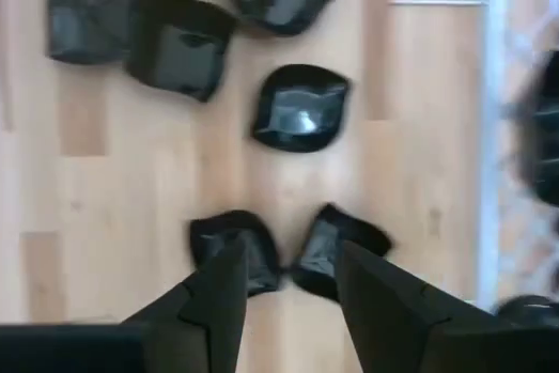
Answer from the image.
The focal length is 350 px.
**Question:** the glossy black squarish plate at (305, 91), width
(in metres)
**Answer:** 0.09 m.

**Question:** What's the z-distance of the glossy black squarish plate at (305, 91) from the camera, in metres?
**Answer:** 0.34 m.

